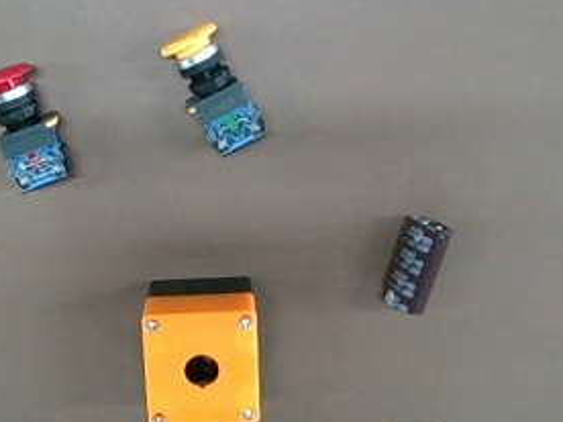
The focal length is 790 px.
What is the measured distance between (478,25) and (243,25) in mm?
154

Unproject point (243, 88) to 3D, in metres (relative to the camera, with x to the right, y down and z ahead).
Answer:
(-0.024, -0.078, 0.496)

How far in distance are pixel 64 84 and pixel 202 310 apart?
0.173 m

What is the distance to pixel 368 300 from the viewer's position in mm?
569

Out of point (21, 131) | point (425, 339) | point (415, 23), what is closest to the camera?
point (21, 131)

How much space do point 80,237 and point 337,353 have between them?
201 millimetres

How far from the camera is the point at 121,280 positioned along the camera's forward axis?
1.801 feet

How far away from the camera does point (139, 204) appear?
535 millimetres

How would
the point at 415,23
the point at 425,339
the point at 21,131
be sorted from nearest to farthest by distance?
1. the point at 21,131
2. the point at 415,23
3. the point at 425,339

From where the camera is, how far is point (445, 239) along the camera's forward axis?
0.535 metres

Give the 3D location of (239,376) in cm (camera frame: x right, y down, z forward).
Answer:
(-2.7, 10.4, 50.7)

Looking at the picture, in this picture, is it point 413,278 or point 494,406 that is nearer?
point 413,278

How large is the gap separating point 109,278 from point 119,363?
65 mm

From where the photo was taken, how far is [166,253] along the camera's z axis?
1.793 feet

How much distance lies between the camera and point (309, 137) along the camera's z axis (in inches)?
20.96

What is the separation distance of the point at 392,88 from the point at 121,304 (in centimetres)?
23.9

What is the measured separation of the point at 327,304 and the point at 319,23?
0.645 ft

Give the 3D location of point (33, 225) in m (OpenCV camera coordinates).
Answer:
(-0.170, 0.010, 0.532)

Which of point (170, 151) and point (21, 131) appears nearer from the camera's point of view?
point (21, 131)

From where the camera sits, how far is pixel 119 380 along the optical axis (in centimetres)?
57.0

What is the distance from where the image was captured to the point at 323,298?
1.857 feet

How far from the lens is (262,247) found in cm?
55.1

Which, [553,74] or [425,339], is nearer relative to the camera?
[553,74]
